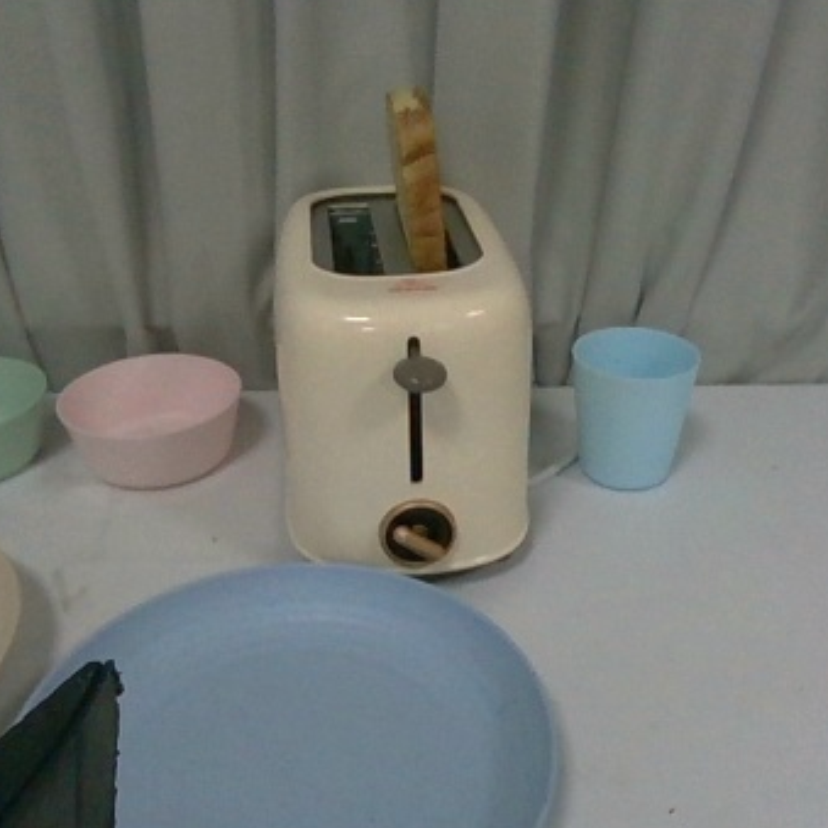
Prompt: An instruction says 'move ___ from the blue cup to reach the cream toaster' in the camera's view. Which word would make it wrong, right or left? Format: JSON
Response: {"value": "right"}

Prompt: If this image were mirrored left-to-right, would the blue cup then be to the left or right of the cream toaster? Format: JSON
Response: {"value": "left"}

